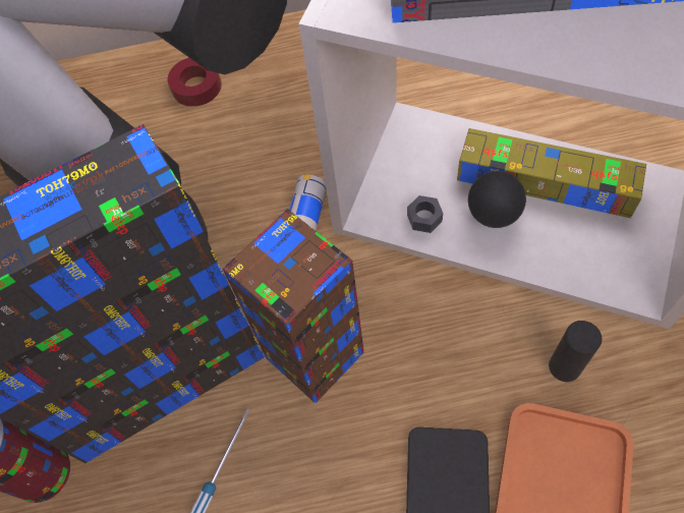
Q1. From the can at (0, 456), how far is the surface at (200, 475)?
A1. 17.3 cm.

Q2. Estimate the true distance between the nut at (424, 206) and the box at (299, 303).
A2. 27.5 cm.

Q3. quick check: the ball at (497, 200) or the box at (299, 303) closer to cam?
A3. The box.

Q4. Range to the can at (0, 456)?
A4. 53.6 cm.

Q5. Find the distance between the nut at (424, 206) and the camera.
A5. 73.3 cm.

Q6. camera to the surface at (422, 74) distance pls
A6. 84.1 cm.

